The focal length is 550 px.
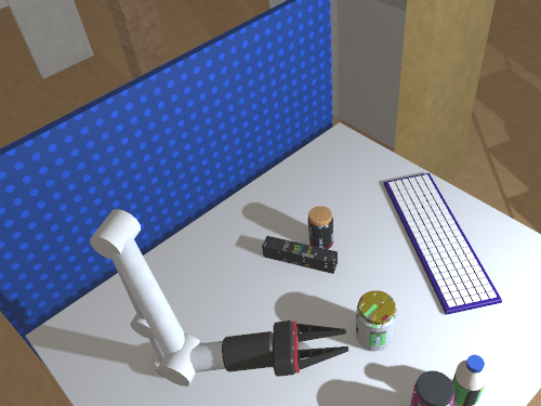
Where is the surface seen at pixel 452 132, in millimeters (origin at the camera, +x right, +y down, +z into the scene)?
(848, -327, 2574)

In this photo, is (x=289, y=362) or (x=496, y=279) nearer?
(x=289, y=362)

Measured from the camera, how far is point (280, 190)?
1555 mm

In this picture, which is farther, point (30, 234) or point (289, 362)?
point (30, 234)

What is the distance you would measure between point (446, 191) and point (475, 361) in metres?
0.597

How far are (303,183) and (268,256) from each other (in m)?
0.281

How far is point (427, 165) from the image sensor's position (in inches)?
101.07

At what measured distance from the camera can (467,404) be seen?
105.8 centimetres

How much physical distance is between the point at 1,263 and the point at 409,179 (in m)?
1.032

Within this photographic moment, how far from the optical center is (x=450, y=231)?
1.375 m

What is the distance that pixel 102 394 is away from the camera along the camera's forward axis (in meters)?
1.173

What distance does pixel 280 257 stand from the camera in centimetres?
136.5

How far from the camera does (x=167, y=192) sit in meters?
1.441

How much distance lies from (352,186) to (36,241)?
818 mm

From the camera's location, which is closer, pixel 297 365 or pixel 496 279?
pixel 297 365

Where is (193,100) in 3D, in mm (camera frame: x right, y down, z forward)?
(-187, -248, 1346)

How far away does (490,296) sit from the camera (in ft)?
4.034
